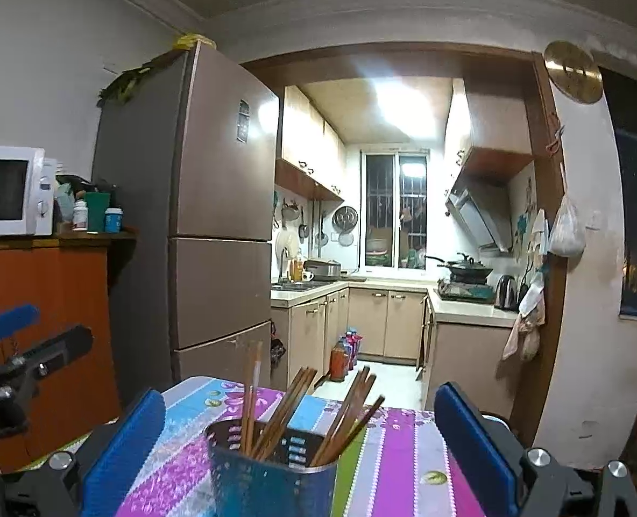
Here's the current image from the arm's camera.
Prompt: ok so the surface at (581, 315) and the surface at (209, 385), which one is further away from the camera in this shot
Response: The surface at (581, 315), I'd say.

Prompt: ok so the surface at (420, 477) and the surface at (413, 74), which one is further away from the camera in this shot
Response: The surface at (413, 74), I'd say.

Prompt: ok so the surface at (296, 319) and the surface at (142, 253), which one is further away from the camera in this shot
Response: The surface at (296, 319), I'd say.

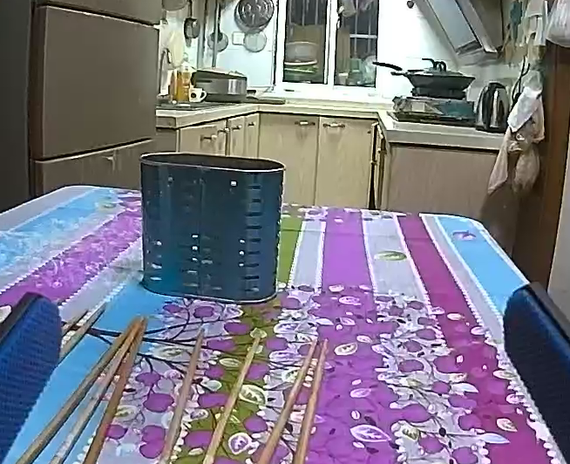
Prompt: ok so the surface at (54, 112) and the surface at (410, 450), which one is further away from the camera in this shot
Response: The surface at (54, 112), I'd say.

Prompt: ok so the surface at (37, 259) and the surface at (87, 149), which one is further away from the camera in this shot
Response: The surface at (87, 149), I'd say.

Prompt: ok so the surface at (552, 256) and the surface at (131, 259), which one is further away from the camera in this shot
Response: The surface at (552, 256), I'd say.

